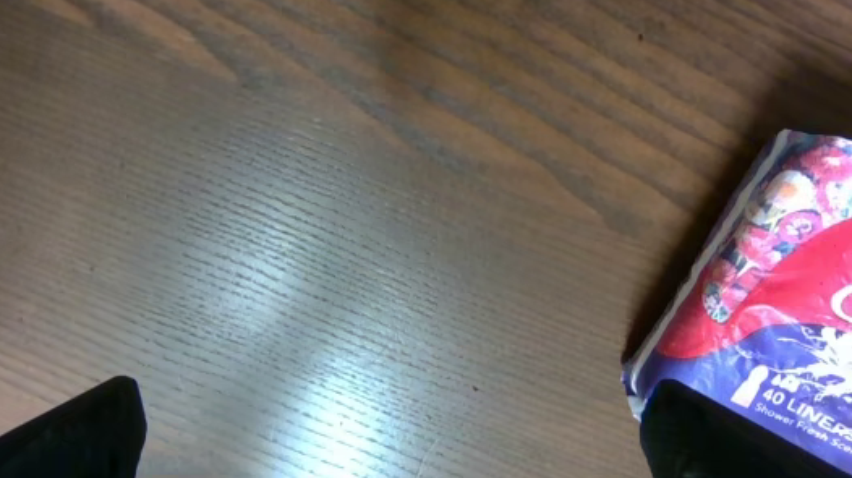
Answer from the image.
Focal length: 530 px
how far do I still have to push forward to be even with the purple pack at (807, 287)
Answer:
Estimated 7.1 cm.
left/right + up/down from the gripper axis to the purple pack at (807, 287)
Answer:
Move the gripper 13.6 cm right and 2.0 cm down.
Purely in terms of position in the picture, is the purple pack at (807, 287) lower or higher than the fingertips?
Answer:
The purple pack at (807, 287) is higher in the picture.
